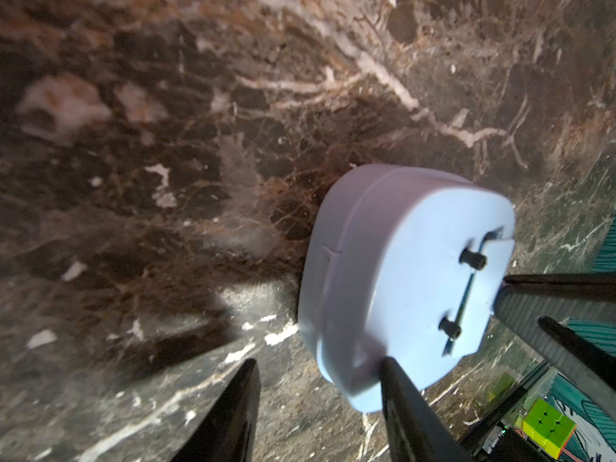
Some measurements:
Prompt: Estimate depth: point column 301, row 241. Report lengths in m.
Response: 0.108 meters.

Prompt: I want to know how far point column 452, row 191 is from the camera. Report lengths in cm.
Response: 8.4 centimeters.

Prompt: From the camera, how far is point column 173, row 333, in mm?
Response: 94 millimeters.

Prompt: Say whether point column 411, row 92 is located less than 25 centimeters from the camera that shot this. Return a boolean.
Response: True

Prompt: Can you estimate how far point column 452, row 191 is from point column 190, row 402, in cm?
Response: 12.3 centimeters.

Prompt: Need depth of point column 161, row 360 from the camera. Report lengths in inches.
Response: 3.7 inches.

